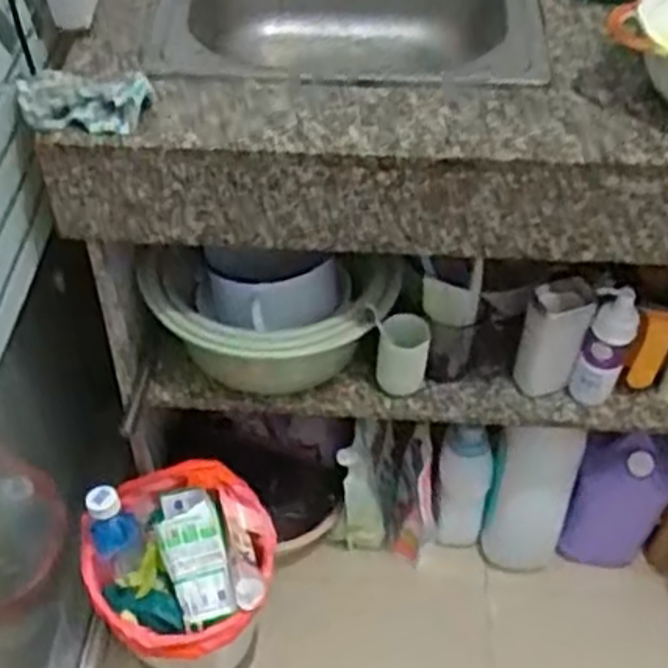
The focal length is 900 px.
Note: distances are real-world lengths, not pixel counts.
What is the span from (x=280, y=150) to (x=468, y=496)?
0.710 meters

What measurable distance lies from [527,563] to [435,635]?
0.750 ft

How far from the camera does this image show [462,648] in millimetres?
1278

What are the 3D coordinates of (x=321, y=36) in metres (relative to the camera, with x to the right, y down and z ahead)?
(-0.019, -0.374, 1.221)

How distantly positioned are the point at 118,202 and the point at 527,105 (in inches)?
15.93

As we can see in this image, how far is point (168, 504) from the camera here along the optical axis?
1.146 m

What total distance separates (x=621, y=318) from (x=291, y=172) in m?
0.428

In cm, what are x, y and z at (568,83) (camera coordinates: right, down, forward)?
(22.1, -23.3, 91.8)

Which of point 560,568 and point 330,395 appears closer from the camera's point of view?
point 330,395

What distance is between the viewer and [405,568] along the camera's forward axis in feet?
4.736

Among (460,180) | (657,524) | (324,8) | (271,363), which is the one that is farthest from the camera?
(657,524)

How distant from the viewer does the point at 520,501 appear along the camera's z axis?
1.374 meters

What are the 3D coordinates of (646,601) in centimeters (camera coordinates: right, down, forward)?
(47.9, 41.1, 137.5)

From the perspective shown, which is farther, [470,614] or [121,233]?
[470,614]

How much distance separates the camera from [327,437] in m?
1.424

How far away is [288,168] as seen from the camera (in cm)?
86.3

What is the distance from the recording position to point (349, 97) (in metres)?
0.908

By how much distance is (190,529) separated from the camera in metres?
1.117

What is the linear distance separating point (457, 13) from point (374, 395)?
0.494m

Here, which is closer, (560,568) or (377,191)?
(377,191)

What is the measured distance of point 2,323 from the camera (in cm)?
91.4

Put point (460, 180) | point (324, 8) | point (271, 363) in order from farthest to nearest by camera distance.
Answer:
point (324, 8)
point (271, 363)
point (460, 180)

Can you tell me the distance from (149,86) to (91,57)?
0.145 meters
